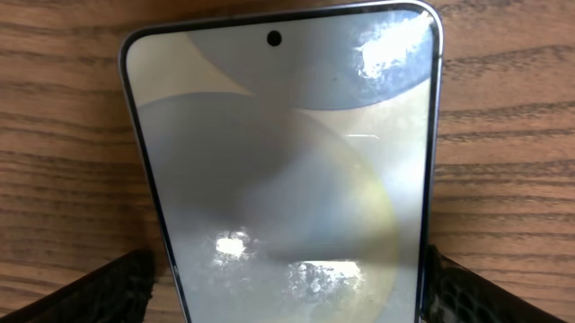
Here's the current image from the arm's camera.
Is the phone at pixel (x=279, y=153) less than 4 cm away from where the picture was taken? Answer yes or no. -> No
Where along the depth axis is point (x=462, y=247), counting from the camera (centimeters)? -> 9.4 cm
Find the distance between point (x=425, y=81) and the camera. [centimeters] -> 7.1 cm
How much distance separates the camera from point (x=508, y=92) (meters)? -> 0.078 m
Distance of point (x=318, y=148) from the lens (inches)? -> 3.0 in
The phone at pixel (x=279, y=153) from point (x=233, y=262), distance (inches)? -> 1.5 in
